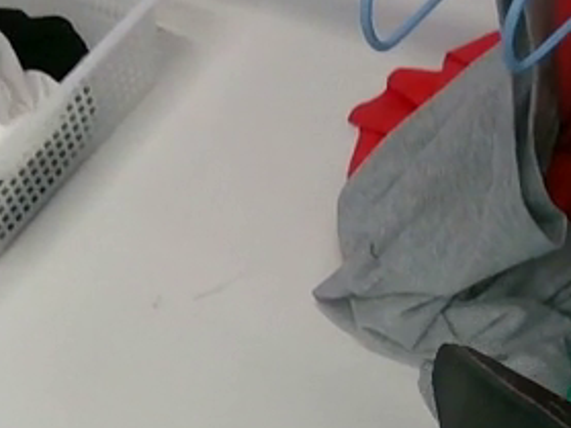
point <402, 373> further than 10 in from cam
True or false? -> True
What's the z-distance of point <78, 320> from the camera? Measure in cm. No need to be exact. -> 60 cm or so.
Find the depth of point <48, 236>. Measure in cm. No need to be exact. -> Roughly 66 cm from the viewpoint.
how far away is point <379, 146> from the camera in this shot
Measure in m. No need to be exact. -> Somewhere near 0.58 m.
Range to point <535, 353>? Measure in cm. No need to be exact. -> Maybe 48 cm.
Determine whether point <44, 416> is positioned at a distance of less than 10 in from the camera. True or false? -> False
